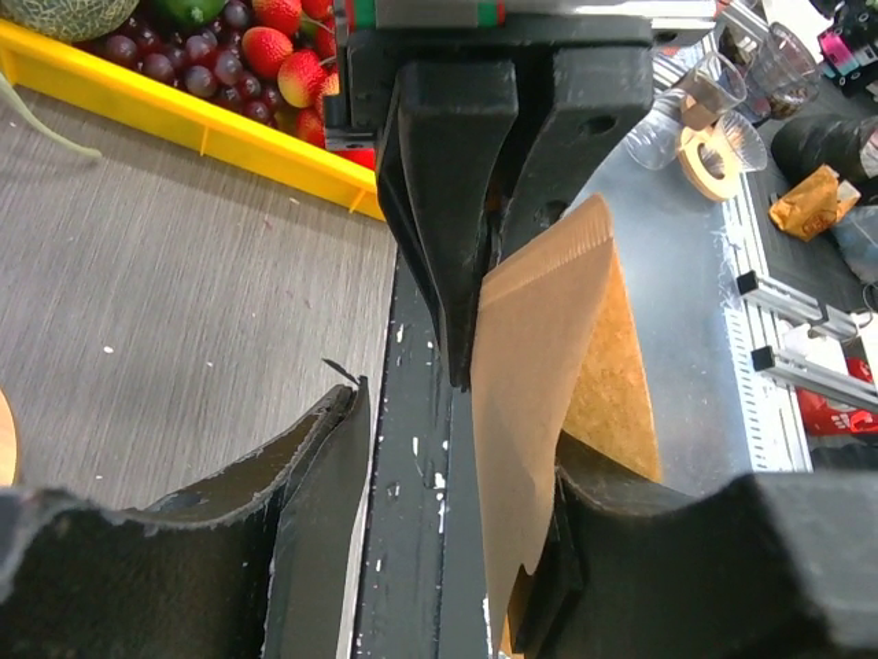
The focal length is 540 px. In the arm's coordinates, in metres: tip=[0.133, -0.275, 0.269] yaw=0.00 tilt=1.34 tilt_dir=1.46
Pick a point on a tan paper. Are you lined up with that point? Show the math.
Tan paper: pixel (541, 298)
Going straight down, the gripper lands at: (258, 504)
Gap right in the picture ≈ -0.005 m, after correcting for the viewing angle (in raw pixels, the point is right of the landing spot)
Gap up in the picture ≈ 0.002 m
Picture right, in the arm's axes = (cos(yaw), sin(yaw)) = (cos(0.00), sin(0.00)) = (1.000, 0.000)
Picture up, in the arm's axes = (-sin(yaw), cos(yaw)) = (0.000, 1.000)
Move = gap right * picture right + gap up * picture up = -0.005 * (1.000, 0.000) + 0.002 * (0.000, 1.000) = (-0.005, 0.002) m
Target = tip + move = (0.133, -0.275) + (-0.005, 0.002) = (0.128, -0.273) m
Distance to move = sqrt((-0.005)^2 + 0.002^2) = 0.005 m
Lined up (within 0.02 m)? 0.005 < 0.02, so yes
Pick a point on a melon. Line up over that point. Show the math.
Melon: pixel (99, 21)
Going straight down, the gripper lands at: (258, 504)
Gap right in the picture ≈ -0.152 m
Gap up in the picture ≈ 0.275 m
Picture right, in the arm's axes = (cos(yaw), sin(yaw)) = (cos(0.00), sin(0.00)) = (1.000, 0.000)
Picture up, in the arm's axes = (-sin(yaw), cos(yaw)) = (0.000, 1.000)
Move = gap right * picture right + gap up * picture up = -0.152 * (1.000, 0.000) + 0.275 * (0.000, 1.000) = (-0.152, 0.275) m
Target = tip + move = (0.133, -0.275) + (-0.152, 0.275) = (-0.019, 0.000) m
Distance to move = sqrt((-0.152)^2 + 0.275^2) = 0.314 m
Lined up already (within 0.02 m)? 0.314 >= 0.02, so no
